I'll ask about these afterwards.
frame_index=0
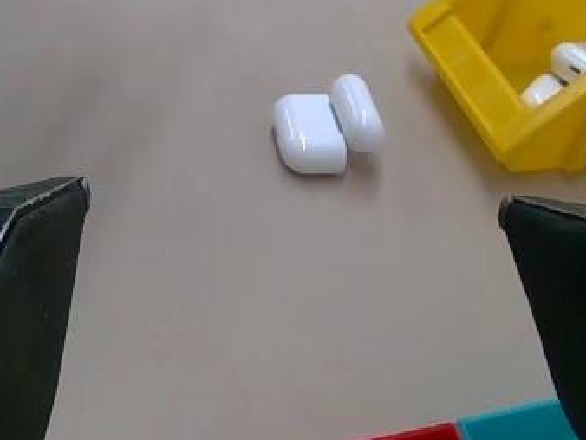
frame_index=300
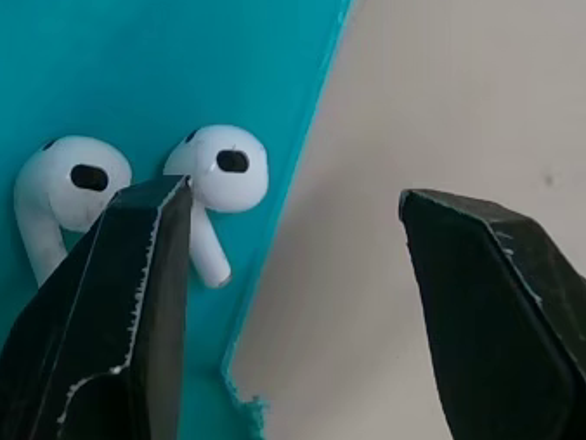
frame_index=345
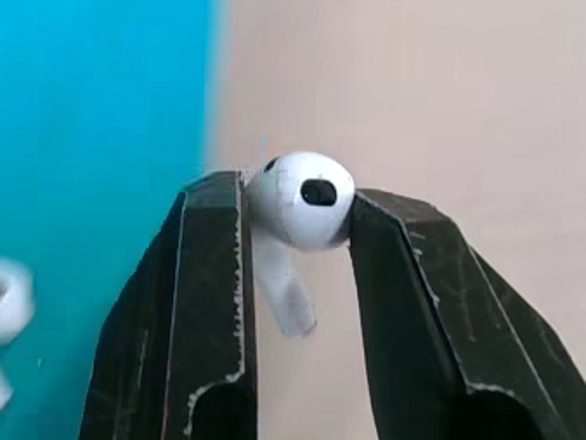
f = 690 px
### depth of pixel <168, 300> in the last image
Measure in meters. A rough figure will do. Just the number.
0.07

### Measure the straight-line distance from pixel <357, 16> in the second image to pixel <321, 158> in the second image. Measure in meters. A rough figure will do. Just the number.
0.03

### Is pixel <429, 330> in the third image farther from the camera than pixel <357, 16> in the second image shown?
No

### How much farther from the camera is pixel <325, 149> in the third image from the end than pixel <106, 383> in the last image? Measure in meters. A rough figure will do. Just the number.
0.26

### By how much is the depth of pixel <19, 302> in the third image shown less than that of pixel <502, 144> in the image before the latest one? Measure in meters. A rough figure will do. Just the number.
0.03

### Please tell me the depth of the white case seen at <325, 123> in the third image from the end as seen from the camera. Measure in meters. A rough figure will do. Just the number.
0.33

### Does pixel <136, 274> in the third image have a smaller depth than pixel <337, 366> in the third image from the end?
Yes

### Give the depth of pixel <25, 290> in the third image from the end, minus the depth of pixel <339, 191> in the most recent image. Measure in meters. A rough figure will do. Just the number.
-0.03

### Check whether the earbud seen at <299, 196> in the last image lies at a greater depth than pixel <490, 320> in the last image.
Yes

